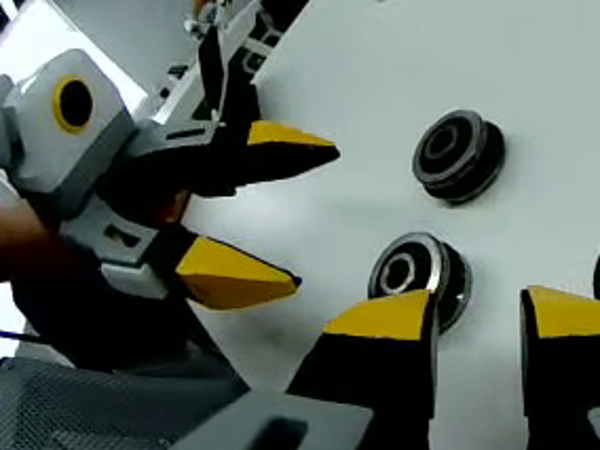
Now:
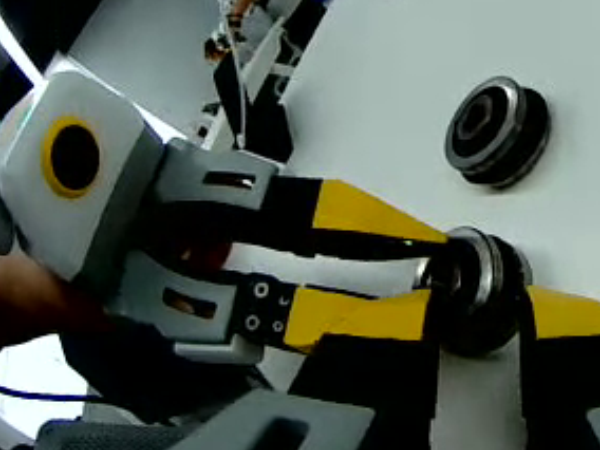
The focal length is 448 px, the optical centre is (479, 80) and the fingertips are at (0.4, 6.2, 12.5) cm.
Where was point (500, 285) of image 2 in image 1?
[445, 285]
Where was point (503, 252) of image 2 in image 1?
[451, 258]
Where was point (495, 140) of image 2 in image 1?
[457, 163]
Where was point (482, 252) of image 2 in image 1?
[434, 255]
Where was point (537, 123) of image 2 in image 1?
[494, 154]
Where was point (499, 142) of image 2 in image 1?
[460, 166]
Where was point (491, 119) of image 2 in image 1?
[455, 145]
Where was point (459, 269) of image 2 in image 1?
[413, 267]
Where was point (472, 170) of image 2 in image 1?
[433, 185]
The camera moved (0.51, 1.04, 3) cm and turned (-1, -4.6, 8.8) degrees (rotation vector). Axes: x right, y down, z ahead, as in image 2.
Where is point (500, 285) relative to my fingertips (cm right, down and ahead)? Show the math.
Same point in image 1: (445, 285)
Lens distortion: too large to triangulate
Estimated depth ≈ 12.5 cm
Right of the camera ≈ 0.6 cm
Down from the camera ≈ 6.2 cm
From the fingertips = (right, down, depth) − fingertips = (0.6, 6.2, 12.5) − (0.4, 6.2, 12.5) = (0.2, 0.0, 0.0) cm
Between the fingers? yes
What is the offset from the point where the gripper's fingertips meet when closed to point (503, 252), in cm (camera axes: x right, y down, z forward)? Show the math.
Same point in image 1: (451, 258)
Lens distortion: too large to triangulate
Estimated depth ≈ 13.5 cm
Right of the camera ≈ 0.8 cm
Down from the camera ≈ 5.5 cm
From the fingertips = (right, down, depth) − fingertips = (0.8, 5.5, 13.5) − (0.4, 6.2, 12.5) = (0.4, -0.7, 1.0) cm
Between the fingers? maybe
